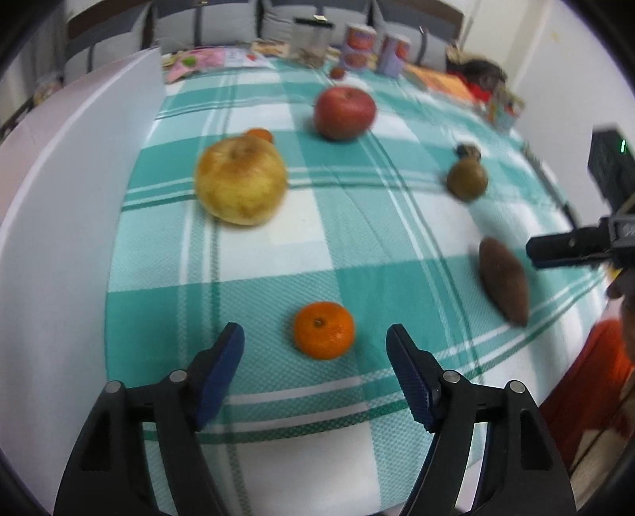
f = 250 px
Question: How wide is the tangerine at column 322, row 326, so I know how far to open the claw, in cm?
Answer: about 3.2 cm

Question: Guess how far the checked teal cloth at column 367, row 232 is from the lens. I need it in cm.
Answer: about 18.5 cm

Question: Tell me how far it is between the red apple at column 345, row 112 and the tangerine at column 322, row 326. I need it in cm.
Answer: about 20.2 cm

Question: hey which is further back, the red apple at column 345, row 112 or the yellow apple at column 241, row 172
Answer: the red apple

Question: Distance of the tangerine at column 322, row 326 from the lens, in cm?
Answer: about 12.2 cm

